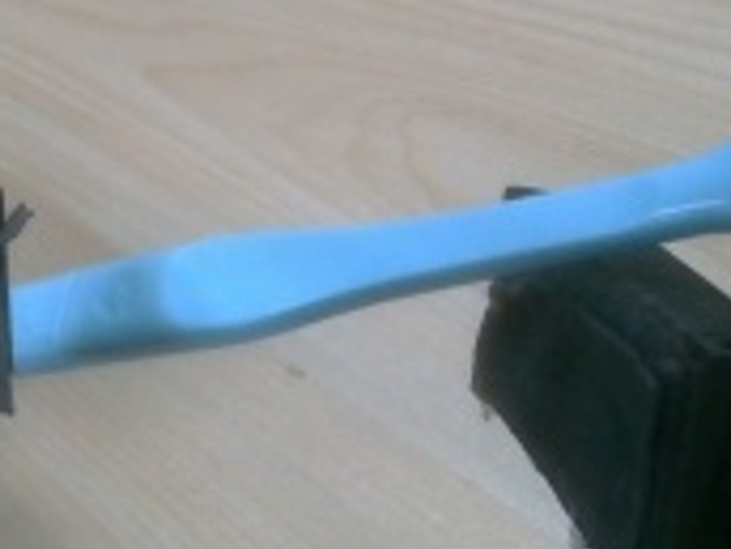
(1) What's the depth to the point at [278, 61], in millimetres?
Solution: 263 millimetres.
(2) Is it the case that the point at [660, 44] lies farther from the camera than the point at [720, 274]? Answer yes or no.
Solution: Yes.
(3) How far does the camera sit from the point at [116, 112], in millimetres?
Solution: 267 millimetres.
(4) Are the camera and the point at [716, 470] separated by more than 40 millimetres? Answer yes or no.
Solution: Yes.
